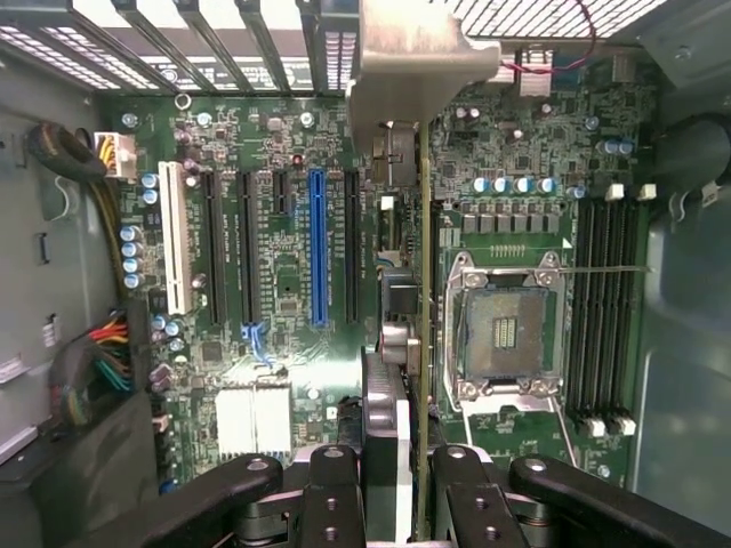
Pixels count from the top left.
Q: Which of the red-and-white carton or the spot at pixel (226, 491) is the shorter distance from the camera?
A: No red-and-white carton in this image
